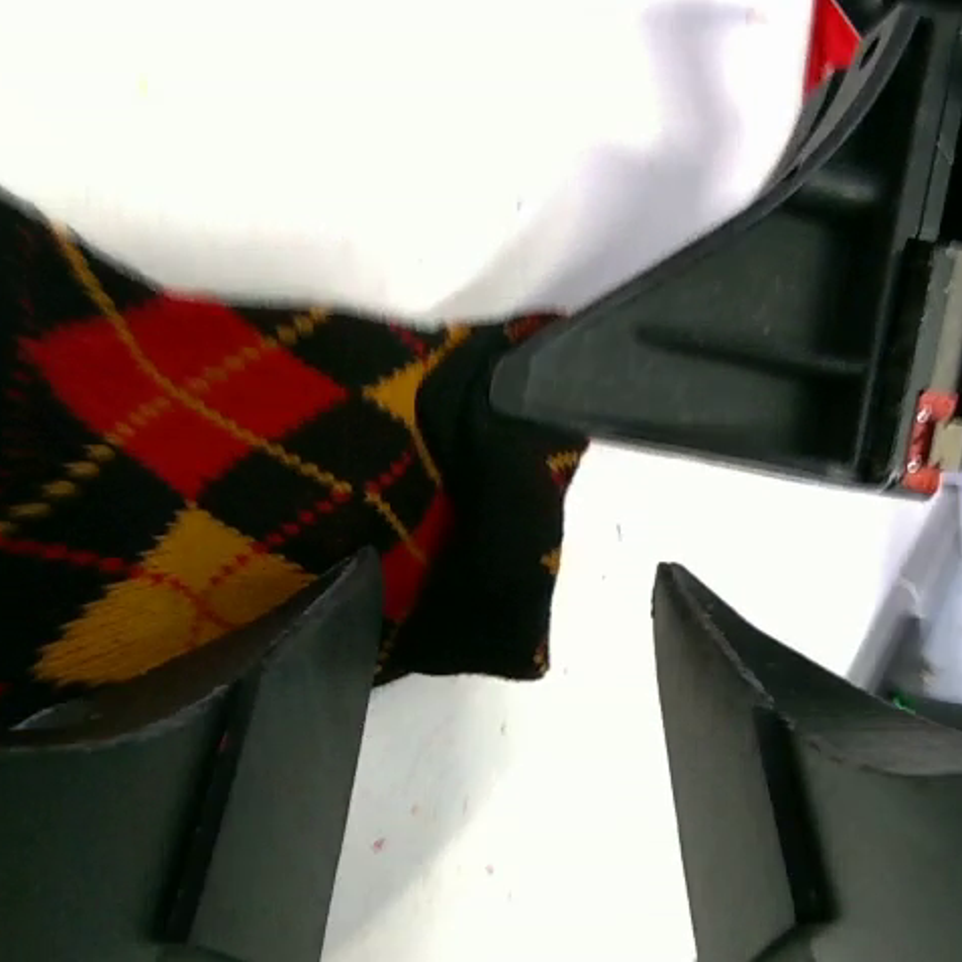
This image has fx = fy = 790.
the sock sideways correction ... Left 6 centimetres
